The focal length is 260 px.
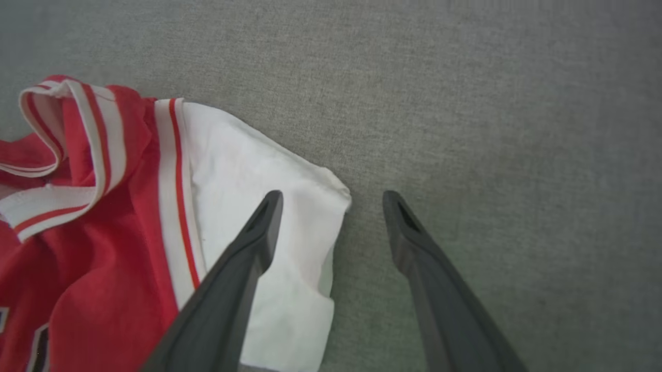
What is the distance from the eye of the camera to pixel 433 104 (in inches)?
5.64

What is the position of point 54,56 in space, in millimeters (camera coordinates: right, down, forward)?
(-241, -111, 204)

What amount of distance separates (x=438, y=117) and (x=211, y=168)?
13.5 centimetres

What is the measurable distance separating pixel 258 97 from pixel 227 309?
0.132 m

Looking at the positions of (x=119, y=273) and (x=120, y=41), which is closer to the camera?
(x=119, y=273)

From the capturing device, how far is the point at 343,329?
0.420 feet

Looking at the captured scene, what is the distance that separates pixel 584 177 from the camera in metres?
0.125

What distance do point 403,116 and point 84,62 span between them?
25.6 centimetres

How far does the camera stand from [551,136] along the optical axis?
0.131 metres

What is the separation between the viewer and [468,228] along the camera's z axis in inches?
5.03

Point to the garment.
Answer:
(104, 258)

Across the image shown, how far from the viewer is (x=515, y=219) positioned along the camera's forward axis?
0.126 meters

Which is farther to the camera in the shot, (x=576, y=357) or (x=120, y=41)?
(x=120, y=41)

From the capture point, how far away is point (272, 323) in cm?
12.8

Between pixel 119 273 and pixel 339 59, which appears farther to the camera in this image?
pixel 339 59

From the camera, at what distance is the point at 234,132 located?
14.7 cm

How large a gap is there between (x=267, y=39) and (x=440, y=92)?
0.119 m

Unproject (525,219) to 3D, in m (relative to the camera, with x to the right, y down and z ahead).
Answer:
(0.099, 0.019, 0.125)
